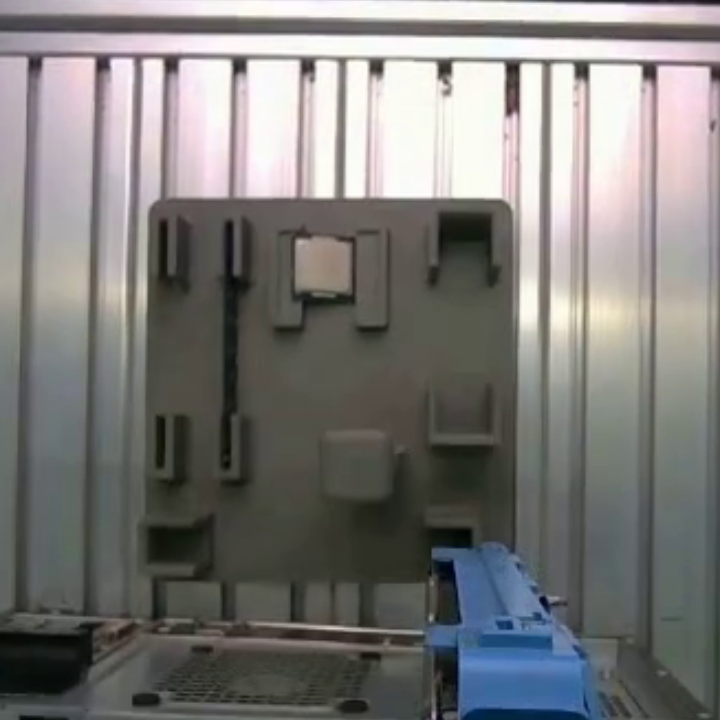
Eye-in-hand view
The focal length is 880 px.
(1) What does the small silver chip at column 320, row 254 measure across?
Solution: ~3 cm
